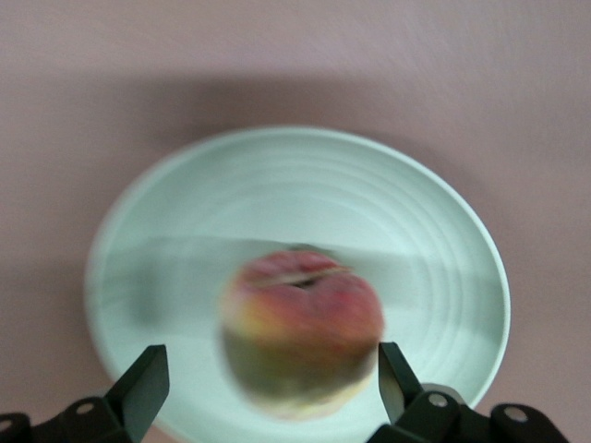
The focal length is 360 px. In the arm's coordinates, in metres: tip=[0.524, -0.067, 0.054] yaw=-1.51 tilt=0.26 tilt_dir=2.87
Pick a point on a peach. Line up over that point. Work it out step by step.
Peach: at (302, 320)
Going straight down, the gripper lands at: (274, 352)
Gap right in the image ≈ 0.013 m
Gap up in the image ≈ 0.020 m
Image right, in the arm's axes = (cos(yaw), sin(yaw)) = (cos(-1.51), sin(-1.51)) = (0.061, -0.998)
Image up, in the arm's axes = (-sin(yaw), cos(yaw)) = (0.998, 0.061)
Move = gap right × image right + gap up × image up = 0.013 × (0.061, -0.998) + 0.020 × (0.998, 0.061) = (0.021, -0.012) m
Goal = tip + move = (0.524, -0.067) + (0.021, -0.012) = (0.545, -0.079) m
Distance to move = √(0.021² + (-0.012)²) = 0.024 m
Lined up to begin with (within 0.02 m)? 0.024 ≥ 0.02, so no
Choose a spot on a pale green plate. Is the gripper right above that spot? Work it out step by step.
Pale green plate: at (243, 191)
Going straight down, the gripper lands at: (274, 352)
Gap right in the image ≈ -0.021 m
Gap up in the image ≈ 0.062 m
Image right, in the arm's axes = (cos(yaw), sin(yaw)) = (cos(-1.51), sin(-1.51)) = (0.061, -0.998)
Image up, in the arm's axes = (-sin(yaw), cos(yaw)) = (0.998, 0.061)
Move = gap right × image right + gap up × image up = -0.021 × (0.061, -0.998) + 0.062 × (0.998, 0.061) = (0.061, 0.025) m
Goal = tip + move = (0.524, -0.067) + (0.061, 0.025) = (0.585, -0.042) m
Distance to move = √(0.061² + 0.025²) = 0.066 m
Lined up (within 0.02 m)? 0.066 ≥ 0.02, so no
